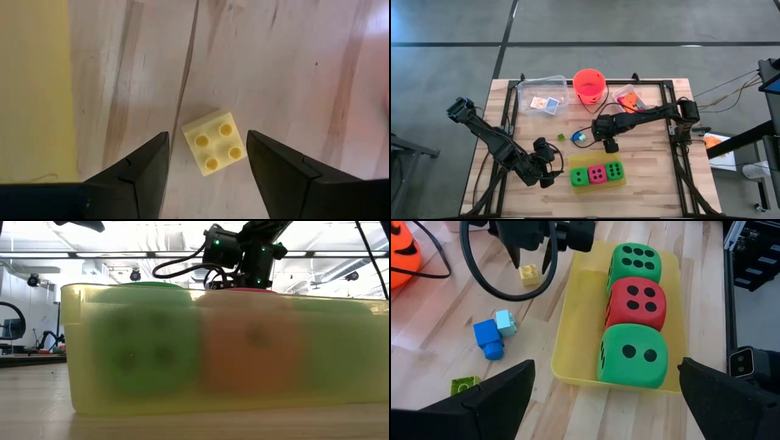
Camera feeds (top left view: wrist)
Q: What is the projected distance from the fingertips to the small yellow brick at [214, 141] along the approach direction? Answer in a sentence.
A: The small yellow brick at [214, 141] lies ahead of the gripper tips, along the gripper axis, by 1.4 centimetres.
